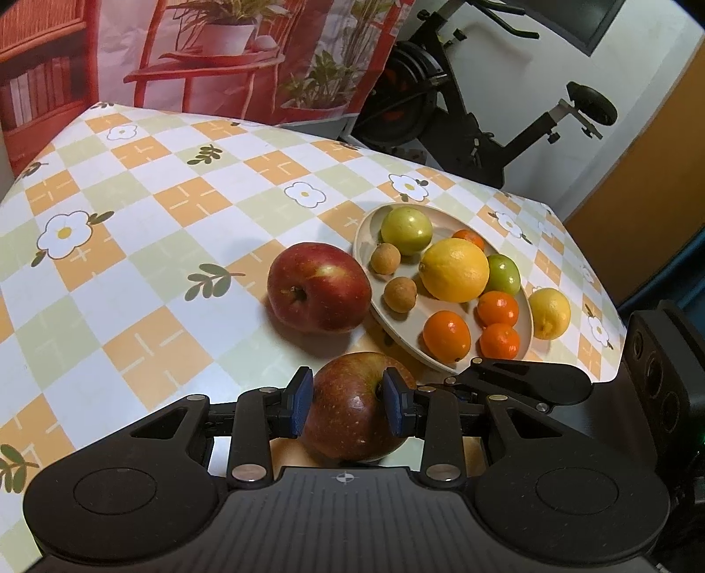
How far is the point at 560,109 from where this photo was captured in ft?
2.751

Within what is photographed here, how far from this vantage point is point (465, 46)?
110.8 centimetres

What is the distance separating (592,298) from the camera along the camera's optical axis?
450 mm

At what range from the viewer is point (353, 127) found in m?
1.293

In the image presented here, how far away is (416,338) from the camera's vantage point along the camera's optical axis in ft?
0.862

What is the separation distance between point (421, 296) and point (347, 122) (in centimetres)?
120.0

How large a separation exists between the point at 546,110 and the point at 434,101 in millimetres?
517

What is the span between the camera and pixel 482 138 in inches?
37.39

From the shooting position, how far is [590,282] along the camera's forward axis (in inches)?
19.05

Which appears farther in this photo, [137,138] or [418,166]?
[418,166]

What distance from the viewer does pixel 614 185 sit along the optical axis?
648mm

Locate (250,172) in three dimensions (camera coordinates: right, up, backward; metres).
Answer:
(-0.101, 0.133, -0.321)

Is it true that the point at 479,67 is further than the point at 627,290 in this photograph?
Yes

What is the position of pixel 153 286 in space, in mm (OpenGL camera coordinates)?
(-140, 8, -211)

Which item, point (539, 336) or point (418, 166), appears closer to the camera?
point (539, 336)

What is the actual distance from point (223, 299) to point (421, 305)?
16.7 centimetres

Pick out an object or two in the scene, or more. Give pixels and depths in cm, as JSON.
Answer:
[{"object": "plate", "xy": [366, 229], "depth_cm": 29.6}, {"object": "table", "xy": [132, 265], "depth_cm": 21.3}]

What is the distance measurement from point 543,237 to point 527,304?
10.62 inches
